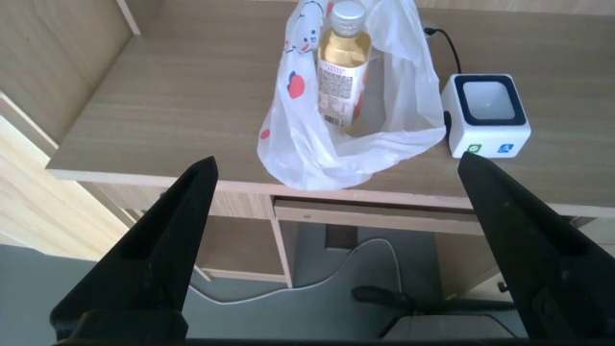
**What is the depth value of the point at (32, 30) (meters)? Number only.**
0.437

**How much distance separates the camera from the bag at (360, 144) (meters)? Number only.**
0.343

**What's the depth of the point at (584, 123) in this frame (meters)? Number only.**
0.493

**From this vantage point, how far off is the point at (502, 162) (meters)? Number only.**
0.453

